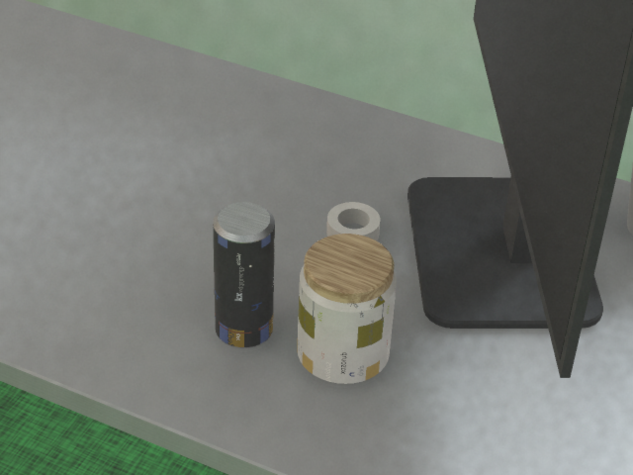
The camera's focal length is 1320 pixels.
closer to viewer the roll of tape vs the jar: The jar.
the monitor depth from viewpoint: 105.5 cm.
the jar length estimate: 13.1 cm.
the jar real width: 8.1 cm.
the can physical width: 5.2 cm.
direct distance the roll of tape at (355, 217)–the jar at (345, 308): 24.2 cm.
